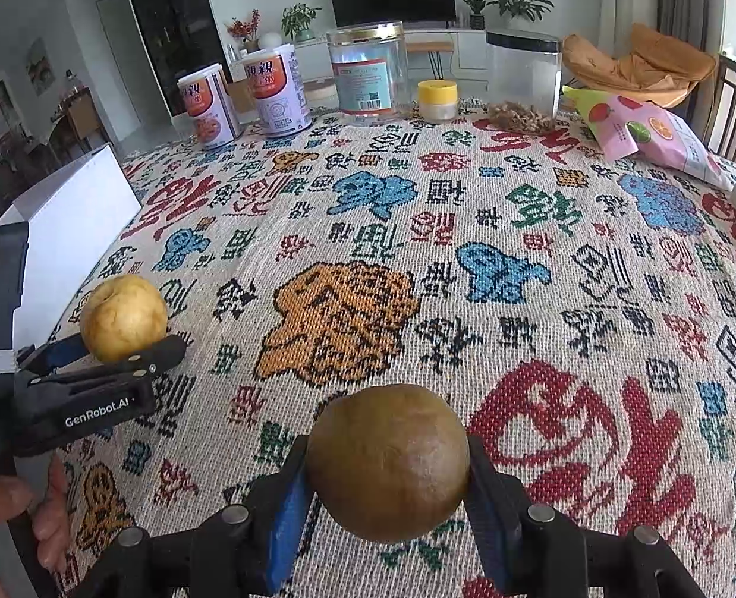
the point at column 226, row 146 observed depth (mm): 447
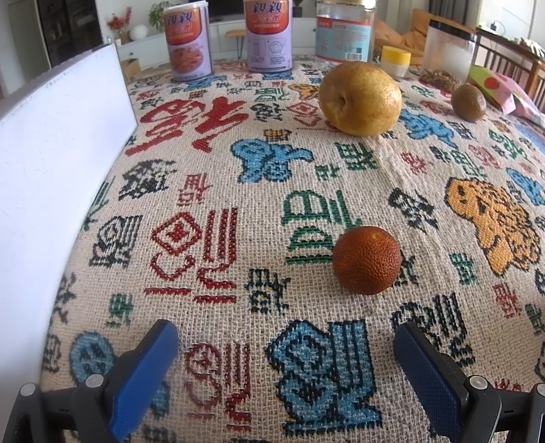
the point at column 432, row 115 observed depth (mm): 260
